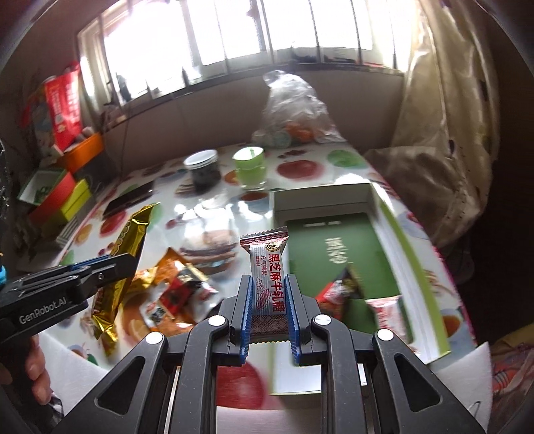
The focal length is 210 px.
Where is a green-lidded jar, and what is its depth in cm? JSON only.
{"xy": [251, 171], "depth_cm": 34.3}
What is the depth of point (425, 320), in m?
0.137
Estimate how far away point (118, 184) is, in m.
0.561
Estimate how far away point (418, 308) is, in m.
0.153
